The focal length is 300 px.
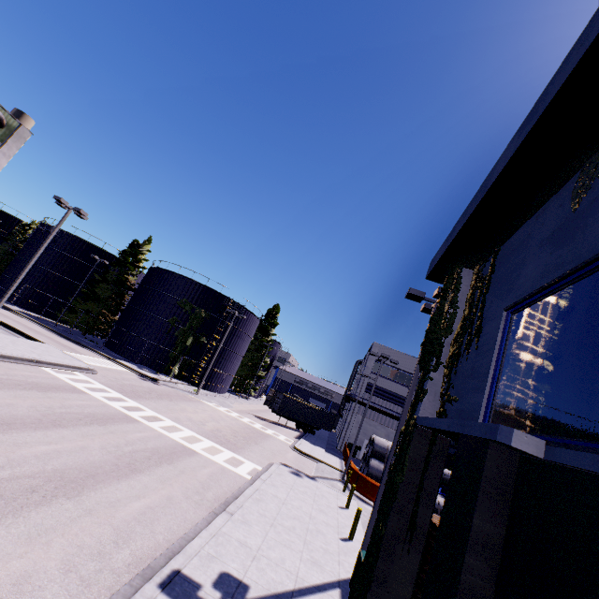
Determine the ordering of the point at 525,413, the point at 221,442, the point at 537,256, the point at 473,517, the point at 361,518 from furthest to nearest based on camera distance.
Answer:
1. the point at 221,442
2. the point at 361,518
3. the point at 537,256
4. the point at 525,413
5. the point at 473,517

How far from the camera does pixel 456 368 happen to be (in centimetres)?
793

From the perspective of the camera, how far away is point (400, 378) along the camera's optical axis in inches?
1618

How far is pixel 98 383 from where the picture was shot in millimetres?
20312

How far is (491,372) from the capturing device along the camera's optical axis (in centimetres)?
598

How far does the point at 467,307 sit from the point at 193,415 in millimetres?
21479

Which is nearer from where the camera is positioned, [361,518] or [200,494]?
[200,494]

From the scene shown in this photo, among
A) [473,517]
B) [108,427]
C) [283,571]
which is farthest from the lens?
[108,427]

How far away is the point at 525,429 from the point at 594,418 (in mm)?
1265

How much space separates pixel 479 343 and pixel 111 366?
31089mm

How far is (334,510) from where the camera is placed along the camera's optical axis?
14844mm

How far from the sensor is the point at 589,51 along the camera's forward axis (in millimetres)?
3932

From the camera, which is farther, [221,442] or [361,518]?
[221,442]

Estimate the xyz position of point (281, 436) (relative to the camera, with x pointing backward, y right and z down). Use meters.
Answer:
(-30.75, -1.87, 14.08)

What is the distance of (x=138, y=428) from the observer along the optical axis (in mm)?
15102

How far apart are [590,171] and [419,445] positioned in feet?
22.4

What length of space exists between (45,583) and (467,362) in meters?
9.53

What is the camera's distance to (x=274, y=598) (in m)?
7.04

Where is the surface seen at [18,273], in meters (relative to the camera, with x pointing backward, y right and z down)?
(-42.62, -40.03, -3.66)

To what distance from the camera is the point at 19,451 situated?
885 cm

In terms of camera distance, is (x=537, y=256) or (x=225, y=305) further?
(x=225, y=305)

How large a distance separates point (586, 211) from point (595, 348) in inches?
94.1

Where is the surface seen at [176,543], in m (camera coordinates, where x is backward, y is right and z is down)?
(-7.77, -3.19, 6.33)
